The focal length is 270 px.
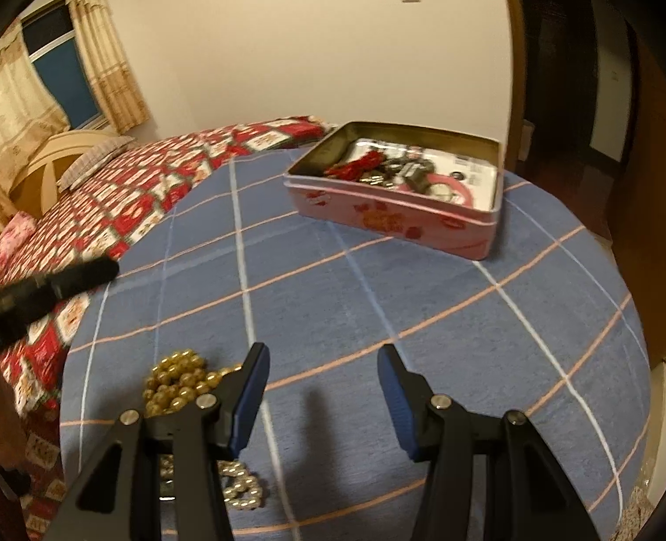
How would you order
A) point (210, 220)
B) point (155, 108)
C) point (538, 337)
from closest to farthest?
point (538, 337) < point (210, 220) < point (155, 108)

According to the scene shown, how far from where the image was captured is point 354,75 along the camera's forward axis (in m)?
1.123

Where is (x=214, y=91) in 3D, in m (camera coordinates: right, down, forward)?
(-0.871, -1.365, 1.558)

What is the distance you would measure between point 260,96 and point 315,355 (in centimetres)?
182.4

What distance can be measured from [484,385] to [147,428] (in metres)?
0.164

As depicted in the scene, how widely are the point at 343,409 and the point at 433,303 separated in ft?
0.306

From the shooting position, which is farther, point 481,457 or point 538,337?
point 538,337

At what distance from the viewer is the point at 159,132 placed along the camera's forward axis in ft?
5.631

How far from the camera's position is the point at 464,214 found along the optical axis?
0.174m

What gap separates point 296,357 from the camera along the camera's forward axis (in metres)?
0.166

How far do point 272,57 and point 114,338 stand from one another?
167.7cm

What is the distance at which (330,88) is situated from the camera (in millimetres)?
1238

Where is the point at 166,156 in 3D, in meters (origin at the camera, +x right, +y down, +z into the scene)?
(-0.479, -0.340, 0.624)

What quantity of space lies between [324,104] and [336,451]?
160.8 cm

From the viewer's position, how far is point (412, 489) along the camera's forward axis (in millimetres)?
98

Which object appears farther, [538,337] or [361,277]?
[361,277]

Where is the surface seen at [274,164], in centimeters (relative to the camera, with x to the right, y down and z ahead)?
(-8.2, -15.4, 36.0)

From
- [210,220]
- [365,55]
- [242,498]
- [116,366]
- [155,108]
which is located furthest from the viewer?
[155,108]

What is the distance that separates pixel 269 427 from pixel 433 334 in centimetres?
11.6

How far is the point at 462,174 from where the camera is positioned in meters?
0.269

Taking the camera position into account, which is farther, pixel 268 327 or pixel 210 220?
pixel 210 220

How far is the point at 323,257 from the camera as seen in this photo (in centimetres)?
22.4

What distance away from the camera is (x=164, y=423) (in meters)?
0.063
